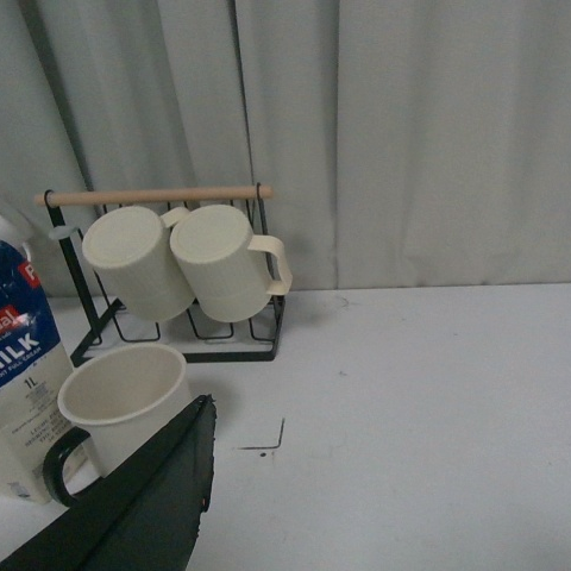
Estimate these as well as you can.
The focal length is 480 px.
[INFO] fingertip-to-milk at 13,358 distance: 33 centimeters
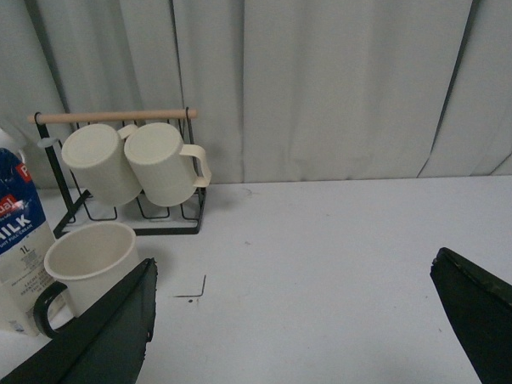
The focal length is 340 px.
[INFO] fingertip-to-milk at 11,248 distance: 33 centimeters
